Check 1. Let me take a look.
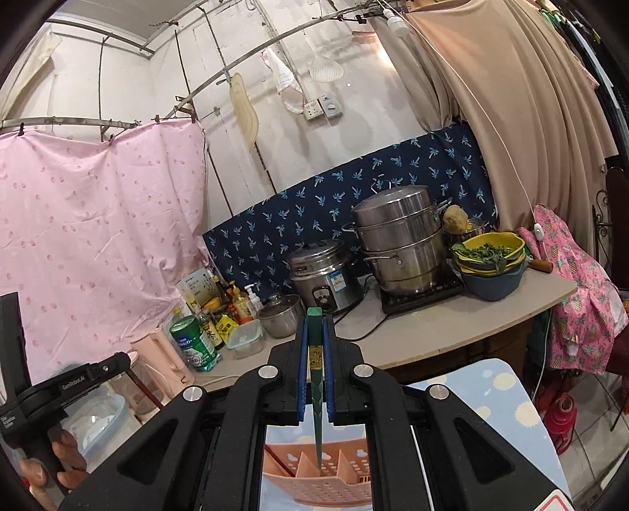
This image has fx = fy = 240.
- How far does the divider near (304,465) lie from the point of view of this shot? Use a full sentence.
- In this image, the depth of the divider near (304,465) is roughly 28.5 cm.
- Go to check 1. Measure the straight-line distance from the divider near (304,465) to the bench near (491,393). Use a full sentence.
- The direct distance between the divider near (304,465) and the bench near (491,393) works out to 38.2 cm.
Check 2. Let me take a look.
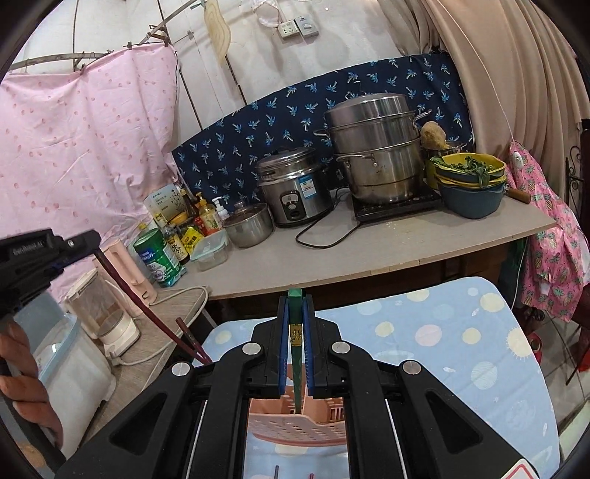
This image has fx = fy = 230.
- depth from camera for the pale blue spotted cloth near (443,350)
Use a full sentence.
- The pale blue spotted cloth near (443,350) lies at roughly 28.4 cm from the camera.
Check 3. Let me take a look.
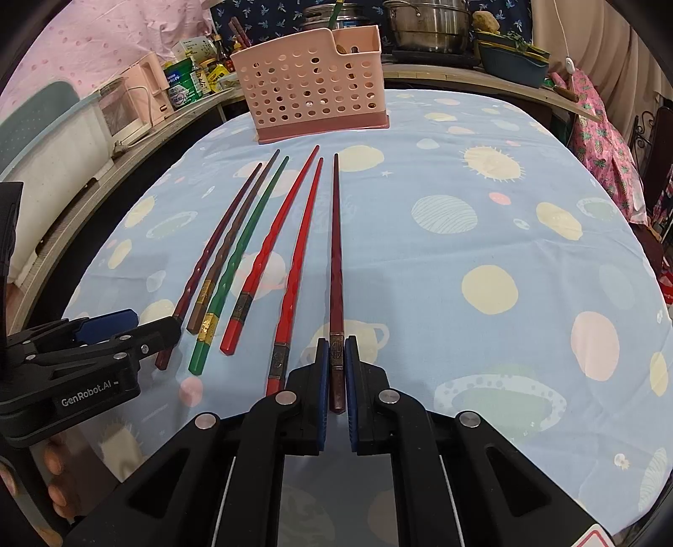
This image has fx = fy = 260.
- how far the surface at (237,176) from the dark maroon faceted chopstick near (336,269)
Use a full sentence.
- From the surface at (237,176) to the dark maroon faceted chopstick near (336,269) it is 19.5 cm.
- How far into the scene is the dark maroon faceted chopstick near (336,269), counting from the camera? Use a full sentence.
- Seen from the camera, the dark maroon faceted chopstick near (336,269) lies at a depth of 15.7 cm.
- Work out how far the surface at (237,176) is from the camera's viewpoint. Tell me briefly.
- The depth of the surface at (237,176) is 26.6 cm.
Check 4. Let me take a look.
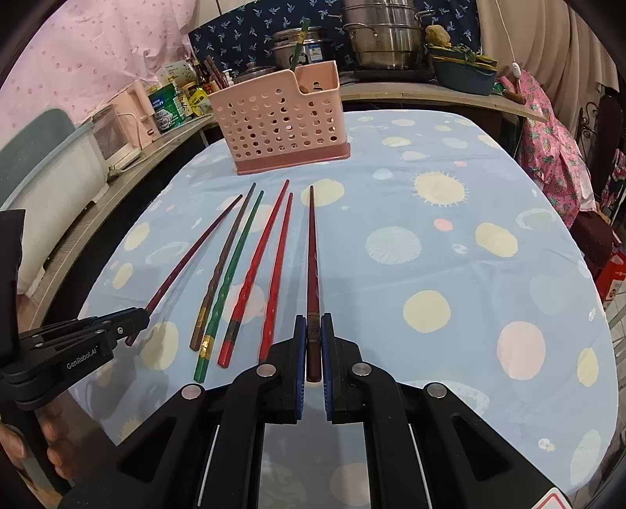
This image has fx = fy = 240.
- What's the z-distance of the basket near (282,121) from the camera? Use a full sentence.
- The camera sees the basket near (282,121) at a depth of 28.9 cm.
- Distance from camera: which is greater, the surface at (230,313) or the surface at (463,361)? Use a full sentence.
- Looking at the surface at (230,313) and the surface at (463,361), the one further back is the surface at (230,313).
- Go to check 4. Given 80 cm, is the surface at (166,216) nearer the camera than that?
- yes
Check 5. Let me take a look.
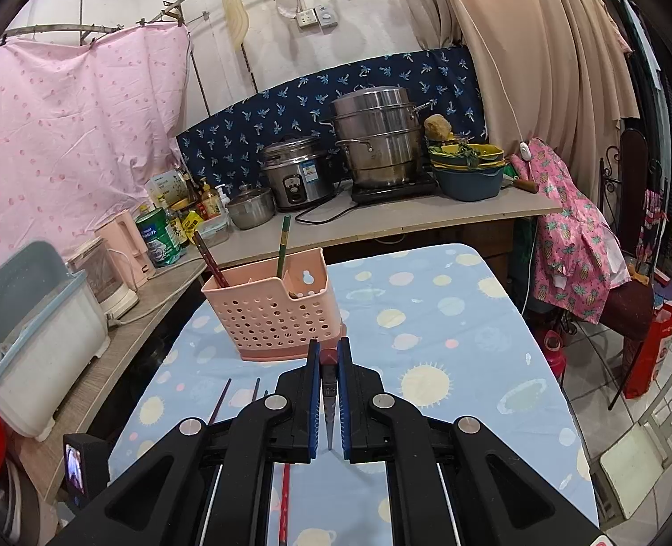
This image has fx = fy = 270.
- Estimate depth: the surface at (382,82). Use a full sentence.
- In this image, the depth of the surface at (382,82) is roughly 94.1 cm.
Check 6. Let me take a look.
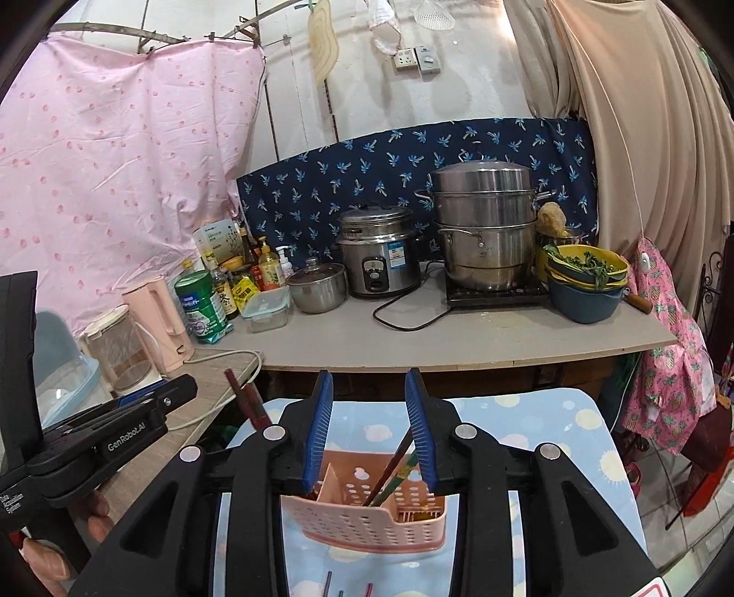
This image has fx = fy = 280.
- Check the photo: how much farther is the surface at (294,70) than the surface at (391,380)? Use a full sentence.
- In this image, the surface at (294,70) is behind the surface at (391,380) by roughly 25.3 cm.
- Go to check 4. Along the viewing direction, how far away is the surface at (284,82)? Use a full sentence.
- The surface at (284,82) appears at a camera distance of 24.3 cm.
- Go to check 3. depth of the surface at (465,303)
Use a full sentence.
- The estimated depth of the surface at (465,303) from the camera is 13.0 cm.
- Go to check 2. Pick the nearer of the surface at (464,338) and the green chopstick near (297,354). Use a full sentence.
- In the depth comparison of the surface at (464,338) and the green chopstick near (297,354), the closer one is the green chopstick near (297,354).
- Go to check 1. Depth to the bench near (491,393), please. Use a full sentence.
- The estimated depth of the bench near (491,393) from the camera is 34.4 cm.
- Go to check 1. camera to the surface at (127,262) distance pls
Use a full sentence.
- The surface at (127,262) lies at roughly 74.7 cm from the camera.
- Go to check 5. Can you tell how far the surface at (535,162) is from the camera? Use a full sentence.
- In camera coordinates, the surface at (535,162) has a depth of 75.7 cm.
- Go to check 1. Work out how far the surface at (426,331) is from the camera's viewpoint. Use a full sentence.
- From where the picture was taken, the surface at (426,331) is about 61.0 cm away.
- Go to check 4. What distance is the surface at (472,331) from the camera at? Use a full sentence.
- The camera is separated from the surface at (472,331) by 13.8 cm.
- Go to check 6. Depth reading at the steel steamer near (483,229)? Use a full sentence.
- From the lens, the steel steamer near (483,229) is about 60.5 cm away.
